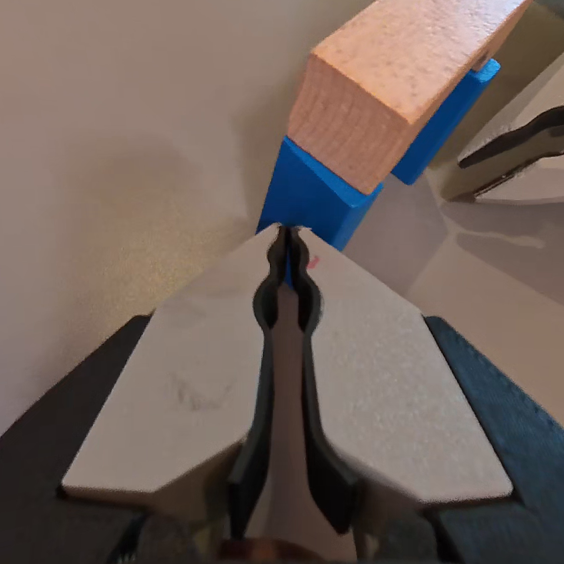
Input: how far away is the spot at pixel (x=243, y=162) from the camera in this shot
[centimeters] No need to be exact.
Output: 20 cm.
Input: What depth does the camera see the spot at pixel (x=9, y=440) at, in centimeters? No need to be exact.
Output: 7 cm.
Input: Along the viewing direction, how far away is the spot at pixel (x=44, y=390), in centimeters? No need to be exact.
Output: 15 cm.
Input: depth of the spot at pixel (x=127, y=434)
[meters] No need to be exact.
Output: 0.07 m.
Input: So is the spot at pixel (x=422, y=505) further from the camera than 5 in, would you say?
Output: No.
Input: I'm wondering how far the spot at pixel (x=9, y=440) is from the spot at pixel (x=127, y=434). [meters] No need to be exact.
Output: 0.02 m.
